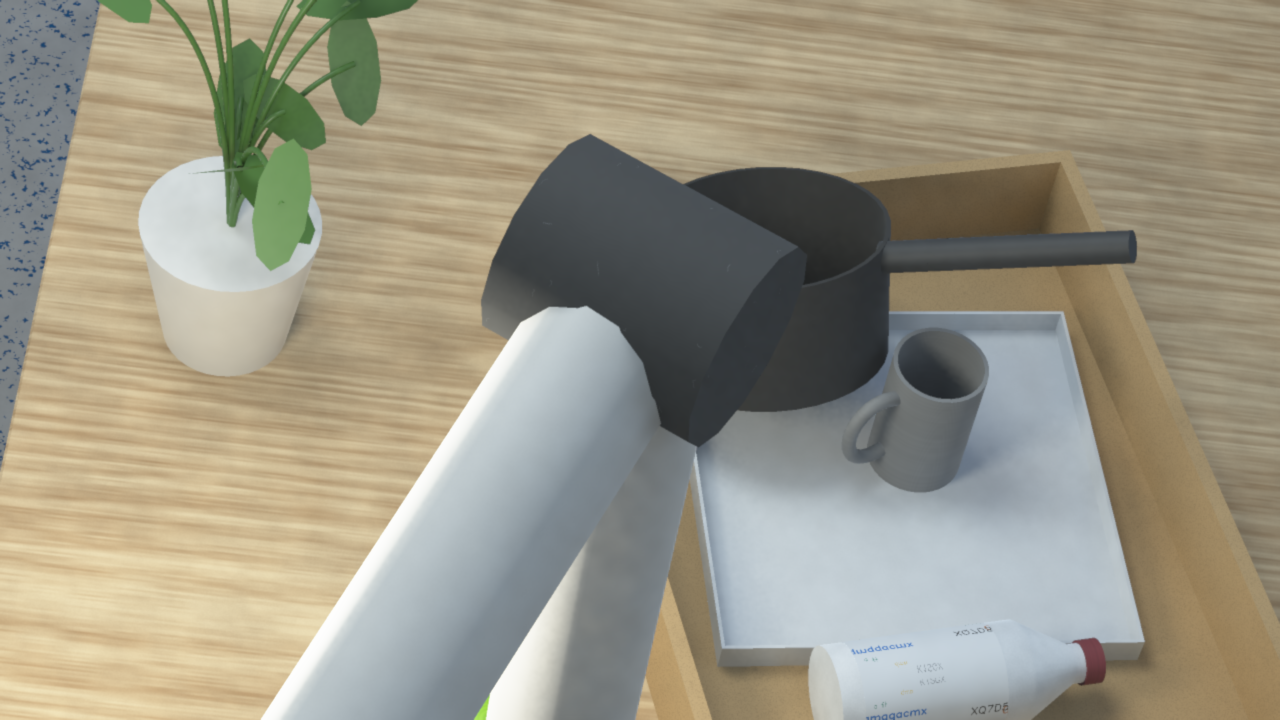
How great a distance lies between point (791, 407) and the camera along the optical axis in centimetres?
222.3

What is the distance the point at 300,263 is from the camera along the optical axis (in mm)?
2209

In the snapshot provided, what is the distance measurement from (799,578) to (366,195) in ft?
1.444

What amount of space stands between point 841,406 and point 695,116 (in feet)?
0.958

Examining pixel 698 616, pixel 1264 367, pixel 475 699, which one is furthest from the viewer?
pixel 1264 367

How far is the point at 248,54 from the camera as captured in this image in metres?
2.194

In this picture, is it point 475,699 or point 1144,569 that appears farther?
point 1144,569

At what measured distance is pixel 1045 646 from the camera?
84.47 inches

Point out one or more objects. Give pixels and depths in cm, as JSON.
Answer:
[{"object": "bottle", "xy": [950, 674], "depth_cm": 211.5}]

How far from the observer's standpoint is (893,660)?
2.112 metres

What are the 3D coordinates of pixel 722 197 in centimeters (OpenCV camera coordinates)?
(5.7, -11.3, 231.9)

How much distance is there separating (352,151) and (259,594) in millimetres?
403

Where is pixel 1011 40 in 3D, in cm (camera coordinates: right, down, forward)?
(28.9, -24.9, 259.6)

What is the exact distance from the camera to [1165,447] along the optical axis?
228.7 cm

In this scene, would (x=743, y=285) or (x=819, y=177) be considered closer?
(x=743, y=285)

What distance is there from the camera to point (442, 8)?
253.7 cm

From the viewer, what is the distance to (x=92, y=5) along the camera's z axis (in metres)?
3.437

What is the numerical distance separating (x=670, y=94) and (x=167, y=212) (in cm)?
45.5
